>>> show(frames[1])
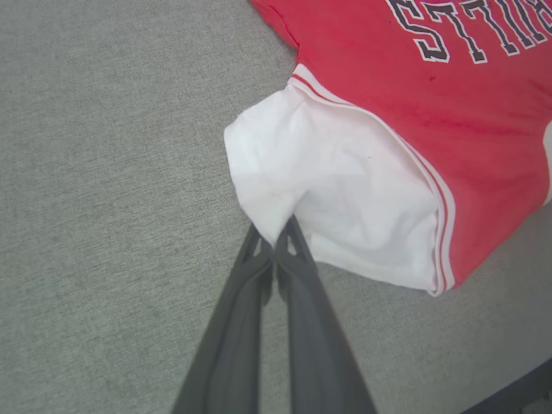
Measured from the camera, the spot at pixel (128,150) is 17.4 centimeters away.
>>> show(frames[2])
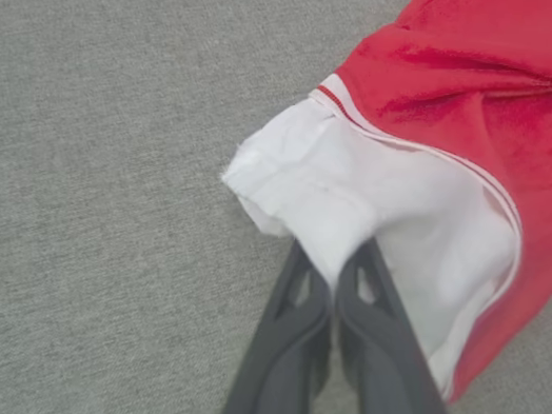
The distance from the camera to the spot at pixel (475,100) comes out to 22.5 centimeters.
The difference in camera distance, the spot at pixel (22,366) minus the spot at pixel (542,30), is -5.6 centimeters.
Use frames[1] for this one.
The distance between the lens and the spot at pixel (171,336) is 15.2 centimeters.
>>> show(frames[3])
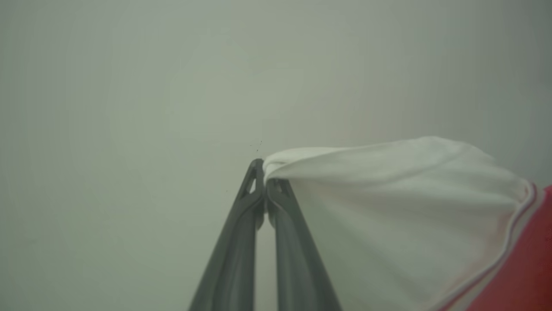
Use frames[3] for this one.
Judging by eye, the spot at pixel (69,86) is 34.5 centimeters from the camera.
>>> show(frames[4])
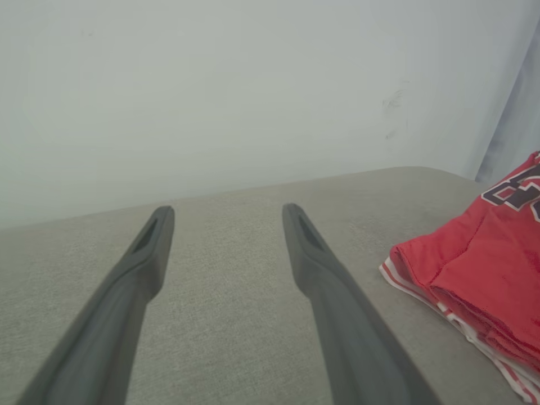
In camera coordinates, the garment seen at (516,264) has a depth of 25.4 centimeters.
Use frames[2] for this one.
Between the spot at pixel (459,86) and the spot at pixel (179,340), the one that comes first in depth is the spot at pixel (179,340).
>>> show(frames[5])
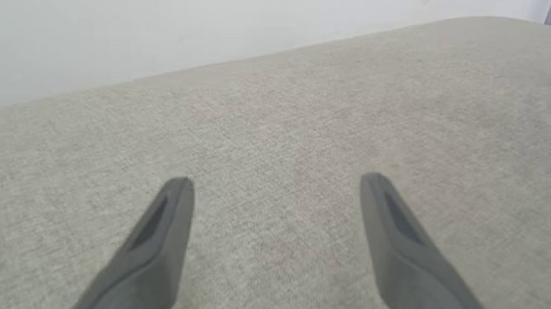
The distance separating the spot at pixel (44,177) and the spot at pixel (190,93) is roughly 10.9 centimeters.
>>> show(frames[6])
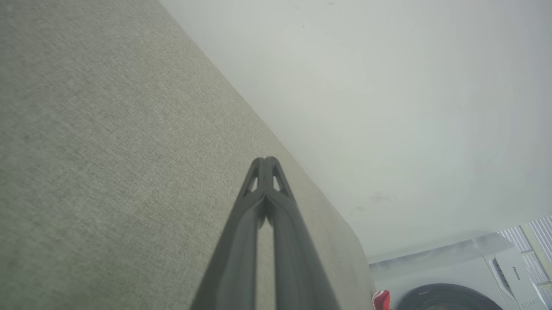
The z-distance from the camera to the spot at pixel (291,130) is 68.0 centimeters.
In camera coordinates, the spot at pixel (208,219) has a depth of 20.8 centimeters.
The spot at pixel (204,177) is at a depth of 22.6 centimeters.
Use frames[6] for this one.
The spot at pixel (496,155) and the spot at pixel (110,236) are 103.8 centimeters apart.
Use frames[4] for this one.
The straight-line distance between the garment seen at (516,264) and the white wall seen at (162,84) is 56.4 centimeters.
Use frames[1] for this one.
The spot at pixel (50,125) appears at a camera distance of 17.9 centimeters.
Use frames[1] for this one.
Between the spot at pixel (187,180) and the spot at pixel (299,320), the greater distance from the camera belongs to the spot at pixel (187,180).
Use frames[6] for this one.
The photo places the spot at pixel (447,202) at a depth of 82.7 centimeters.
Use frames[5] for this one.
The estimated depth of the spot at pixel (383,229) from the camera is 8.6 centimeters.
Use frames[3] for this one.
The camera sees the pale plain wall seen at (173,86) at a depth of 36.8 centimeters.
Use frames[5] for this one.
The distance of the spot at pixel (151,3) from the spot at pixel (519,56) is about 37.3 centimeters.
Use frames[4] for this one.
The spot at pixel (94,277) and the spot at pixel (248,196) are 25.8 centimeters apart.
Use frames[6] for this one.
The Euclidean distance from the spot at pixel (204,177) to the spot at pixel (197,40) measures 46.4 centimeters.
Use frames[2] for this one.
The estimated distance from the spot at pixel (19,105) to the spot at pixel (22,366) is 11.2 centimeters.
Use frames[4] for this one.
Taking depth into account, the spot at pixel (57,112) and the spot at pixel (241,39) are 37.3 centimeters apart.
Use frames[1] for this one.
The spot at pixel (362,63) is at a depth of 19.2 centimeters.
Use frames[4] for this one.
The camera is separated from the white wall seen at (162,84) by 50.4 centimeters.
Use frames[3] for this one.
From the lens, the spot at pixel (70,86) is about 34.5 centimeters away.
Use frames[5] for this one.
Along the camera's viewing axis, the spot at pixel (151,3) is 46.2 centimeters out.
